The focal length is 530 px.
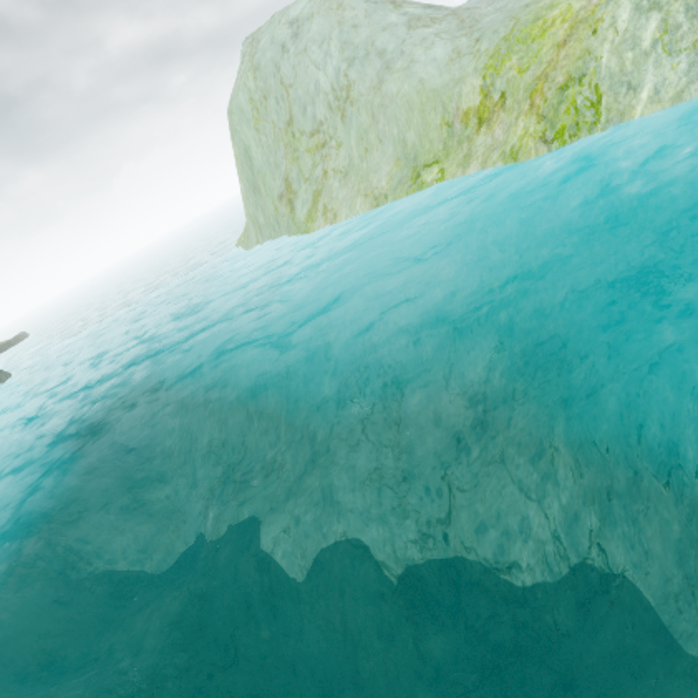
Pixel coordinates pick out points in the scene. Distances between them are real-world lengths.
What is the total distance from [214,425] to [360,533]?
11304 mm

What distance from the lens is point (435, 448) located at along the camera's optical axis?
13.9m

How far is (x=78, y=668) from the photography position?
1719cm

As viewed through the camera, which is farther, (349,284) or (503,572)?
(349,284)

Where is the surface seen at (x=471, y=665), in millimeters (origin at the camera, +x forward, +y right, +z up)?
(11665, 2809, -7173)

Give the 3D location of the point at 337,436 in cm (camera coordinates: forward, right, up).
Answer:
(1613, -29, -267)

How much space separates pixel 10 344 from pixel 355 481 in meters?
63.5

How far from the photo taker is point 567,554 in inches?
416

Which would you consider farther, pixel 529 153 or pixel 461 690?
pixel 529 153

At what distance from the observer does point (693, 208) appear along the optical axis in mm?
10106

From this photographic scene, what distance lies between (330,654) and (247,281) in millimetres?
18992

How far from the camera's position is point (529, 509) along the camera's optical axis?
11.2 meters

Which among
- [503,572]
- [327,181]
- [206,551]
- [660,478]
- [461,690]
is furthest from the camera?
[327,181]

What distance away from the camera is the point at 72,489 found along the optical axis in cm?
2410

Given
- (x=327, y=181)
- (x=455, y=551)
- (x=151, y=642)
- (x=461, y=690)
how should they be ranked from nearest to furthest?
(x=461, y=690), (x=455, y=551), (x=151, y=642), (x=327, y=181)

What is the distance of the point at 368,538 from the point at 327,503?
1535 millimetres

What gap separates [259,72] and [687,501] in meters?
24.3

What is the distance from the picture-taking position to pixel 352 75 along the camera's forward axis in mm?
20406

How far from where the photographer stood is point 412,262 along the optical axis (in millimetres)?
16569

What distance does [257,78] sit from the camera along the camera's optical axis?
24.8 meters

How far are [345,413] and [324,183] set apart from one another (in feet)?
34.9

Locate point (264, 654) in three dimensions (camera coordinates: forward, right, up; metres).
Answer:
(14.99, -2.31, -8.57)

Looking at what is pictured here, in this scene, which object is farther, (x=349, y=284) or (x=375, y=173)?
(x=375, y=173)
